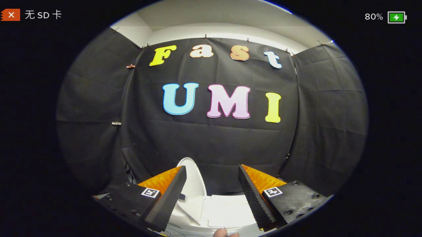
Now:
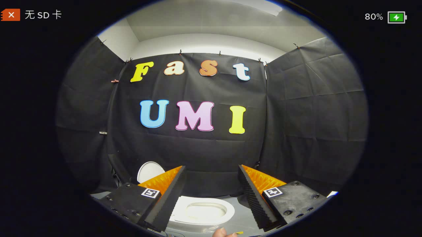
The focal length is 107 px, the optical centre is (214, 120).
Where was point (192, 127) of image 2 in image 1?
[226, 114]
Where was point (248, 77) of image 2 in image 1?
[280, 65]
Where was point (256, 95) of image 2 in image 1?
[289, 84]
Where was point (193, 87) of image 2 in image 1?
[225, 70]
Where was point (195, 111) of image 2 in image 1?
[229, 96]
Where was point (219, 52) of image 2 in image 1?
[246, 39]
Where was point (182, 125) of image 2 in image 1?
[215, 111]
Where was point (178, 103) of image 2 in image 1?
[209, 87]
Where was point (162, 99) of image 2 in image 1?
[190, 83]
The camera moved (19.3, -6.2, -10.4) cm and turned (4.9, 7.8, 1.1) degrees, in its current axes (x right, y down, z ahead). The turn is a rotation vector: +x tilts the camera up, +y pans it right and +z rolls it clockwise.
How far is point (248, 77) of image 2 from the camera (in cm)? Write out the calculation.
Same point in image 1: (280, 65)
Lens distortion: too large to triangulate
Estimated depth ≈ 110.2 cm
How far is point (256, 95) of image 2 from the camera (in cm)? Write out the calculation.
Same point in image 1: (289, 84)
Lens distortion: too large to triangulate
Estimated depth ≈ 110.3 cm
